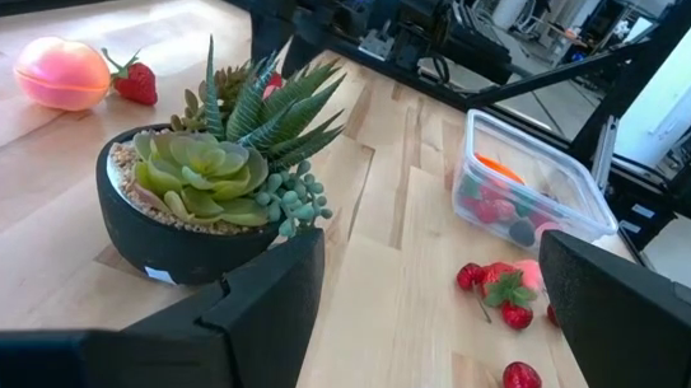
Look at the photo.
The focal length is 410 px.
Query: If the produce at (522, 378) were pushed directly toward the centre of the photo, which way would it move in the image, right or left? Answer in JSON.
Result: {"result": "left"}
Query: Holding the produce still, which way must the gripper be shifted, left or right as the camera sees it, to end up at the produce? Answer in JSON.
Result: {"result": "right"}
